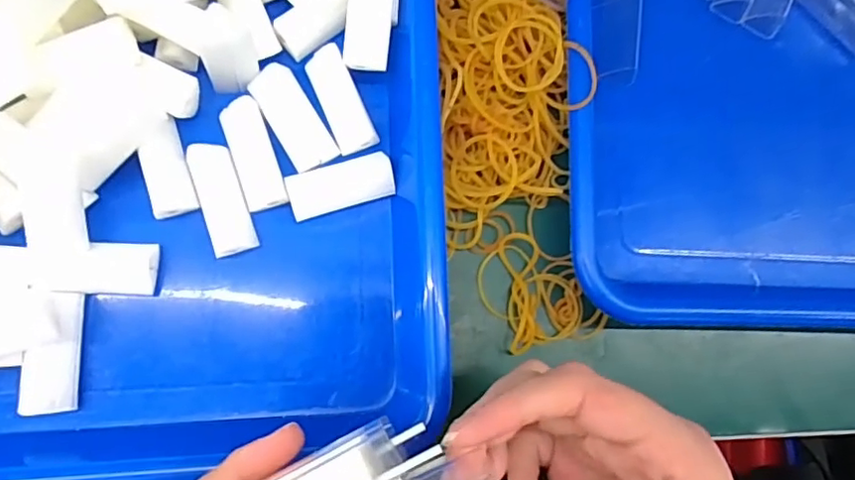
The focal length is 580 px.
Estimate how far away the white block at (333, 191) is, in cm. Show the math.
Edges: (289, 200), (392, 171)
Actual span ≈ 4.7 cm
Span in the image = √((392 − 289)² + (200 − 171)²) = 107 px
Distance from the camera = focal length × actual span ÷ span in the image = 580 × 4.7 ÷ 107 = 25.5 cm
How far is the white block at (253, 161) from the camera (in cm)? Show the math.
Edges: (234, 99), (269, 208)
Actual span ≈ 4.9 cm
Span in the image = √((269 − 234)² + (208 − 99)²) = 114 px
Distance from the camera = focal length × actual span ÷ span in the image = 580 × 4.9 ÷ 114 = 24.9 cm
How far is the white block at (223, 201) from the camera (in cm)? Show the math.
Edges: (204, 143), (237, 253)
Actual span ≈ 4.8 cm
Span in the image = √((237 − 204)² + (253 − 143)²) = 115 px
Distance from the camera = focal length × actual span ÷ span in the image = 580 × 4.8 ÷ 115 = 24.2 cm
